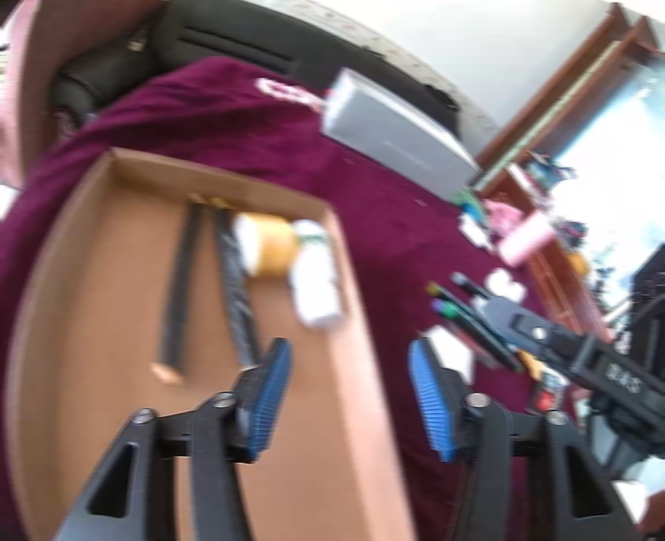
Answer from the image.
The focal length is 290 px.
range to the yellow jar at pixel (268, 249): 193 millimeters
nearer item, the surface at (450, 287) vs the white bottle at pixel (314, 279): the white bottle at pixel (314, 279)
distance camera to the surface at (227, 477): 48 millimeters
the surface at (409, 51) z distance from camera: 1209 millimeters
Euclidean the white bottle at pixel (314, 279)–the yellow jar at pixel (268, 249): 39 millimeters
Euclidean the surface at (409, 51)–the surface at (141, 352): 1762 millimeters
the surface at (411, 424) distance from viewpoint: 199 millimeters
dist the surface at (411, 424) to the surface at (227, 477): 191 millimeters
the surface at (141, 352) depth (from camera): 131 millimeters
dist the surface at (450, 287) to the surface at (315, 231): 217 millimeters
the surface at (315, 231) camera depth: 221 millimeters
